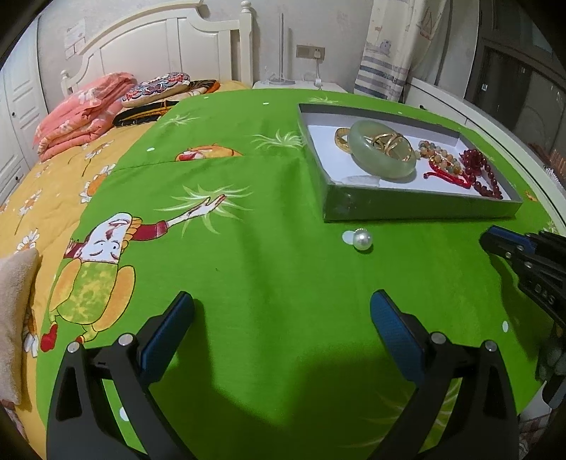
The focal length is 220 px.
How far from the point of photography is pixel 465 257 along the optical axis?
0.449 feet

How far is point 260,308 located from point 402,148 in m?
0.204

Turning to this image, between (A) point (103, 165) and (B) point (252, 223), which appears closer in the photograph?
(B) point (252, 223)

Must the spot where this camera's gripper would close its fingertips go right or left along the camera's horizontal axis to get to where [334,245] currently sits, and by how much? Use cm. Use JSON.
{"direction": "right", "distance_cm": 3.5}

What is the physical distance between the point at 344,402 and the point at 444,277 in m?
0.113

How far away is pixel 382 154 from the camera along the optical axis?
17.6 centimetres

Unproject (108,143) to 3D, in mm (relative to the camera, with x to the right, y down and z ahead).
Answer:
(-748, -387, 659)

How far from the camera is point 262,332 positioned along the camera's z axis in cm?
10.8

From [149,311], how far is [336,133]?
25.1cm

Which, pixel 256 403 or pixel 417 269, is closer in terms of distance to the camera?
pixel 256 403

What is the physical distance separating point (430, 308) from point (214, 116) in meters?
0.355

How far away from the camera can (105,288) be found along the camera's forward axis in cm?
11.5

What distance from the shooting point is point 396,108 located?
14.77 inches

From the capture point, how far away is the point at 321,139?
0.234 m

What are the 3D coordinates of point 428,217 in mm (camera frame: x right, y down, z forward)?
(126, -14, 158)

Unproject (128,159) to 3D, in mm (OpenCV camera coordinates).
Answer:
(-198, -94, 218)

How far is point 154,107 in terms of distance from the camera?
2.421 feet

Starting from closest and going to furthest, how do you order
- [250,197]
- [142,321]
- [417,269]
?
[142,321], [417,269], [250,197]

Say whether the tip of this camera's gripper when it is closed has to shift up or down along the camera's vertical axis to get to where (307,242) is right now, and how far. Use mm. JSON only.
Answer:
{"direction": "up", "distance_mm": 29}

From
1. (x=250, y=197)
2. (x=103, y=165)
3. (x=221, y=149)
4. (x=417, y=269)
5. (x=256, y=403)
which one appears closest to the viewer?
(x=256, y=403)

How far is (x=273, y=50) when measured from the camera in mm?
977

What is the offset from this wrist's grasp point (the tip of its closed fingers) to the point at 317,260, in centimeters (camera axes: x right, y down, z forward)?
(2.2, -1.7, 0.6)

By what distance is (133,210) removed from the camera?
16.3cm

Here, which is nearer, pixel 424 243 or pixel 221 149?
pixel 424 243

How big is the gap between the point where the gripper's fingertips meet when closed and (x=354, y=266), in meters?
0.049

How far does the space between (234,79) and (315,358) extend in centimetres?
146.8

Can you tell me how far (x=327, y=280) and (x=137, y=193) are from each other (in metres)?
0.189
